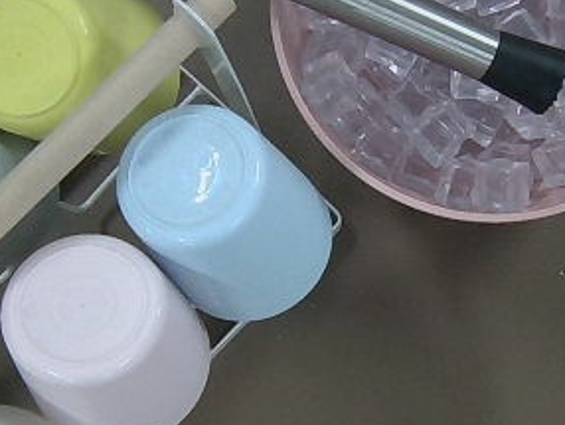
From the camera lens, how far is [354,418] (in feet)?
1.558

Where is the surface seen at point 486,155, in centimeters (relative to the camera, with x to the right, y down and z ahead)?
(10.1, -2.9, 45.1)

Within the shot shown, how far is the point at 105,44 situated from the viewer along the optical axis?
0.358m

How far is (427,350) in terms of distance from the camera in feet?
1.568

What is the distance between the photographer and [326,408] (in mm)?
477

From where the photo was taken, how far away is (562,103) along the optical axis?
0.447m

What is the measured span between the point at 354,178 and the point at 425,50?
106mm

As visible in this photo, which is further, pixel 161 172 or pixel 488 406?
pixel 488 406

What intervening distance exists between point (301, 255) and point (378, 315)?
12.0 centimetres

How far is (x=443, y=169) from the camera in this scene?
1.462 feet

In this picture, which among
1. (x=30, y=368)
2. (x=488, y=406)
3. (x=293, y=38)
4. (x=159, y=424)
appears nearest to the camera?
(x=30, y=368)

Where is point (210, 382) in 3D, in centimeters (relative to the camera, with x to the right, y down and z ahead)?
(-3.7, 8.9, 48.5)

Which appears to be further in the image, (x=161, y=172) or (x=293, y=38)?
(x=293, y=38)

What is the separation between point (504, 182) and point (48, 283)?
0.212m

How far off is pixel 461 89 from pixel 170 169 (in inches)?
6.70

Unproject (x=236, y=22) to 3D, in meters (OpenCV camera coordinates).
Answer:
(-0.024, -0.104, 0.522)

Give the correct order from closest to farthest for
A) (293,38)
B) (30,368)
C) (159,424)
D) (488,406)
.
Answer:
1. (30,368)
2. (159,424)
3. (293,38)
4. (488,406)

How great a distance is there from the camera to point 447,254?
48.6 centimetres

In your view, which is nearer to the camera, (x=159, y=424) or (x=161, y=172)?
(x=161, y=172)

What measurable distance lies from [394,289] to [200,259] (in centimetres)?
16.8

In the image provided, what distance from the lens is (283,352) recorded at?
48.4cm

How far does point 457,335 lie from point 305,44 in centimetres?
16.9

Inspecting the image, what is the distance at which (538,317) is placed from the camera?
476 millimetres
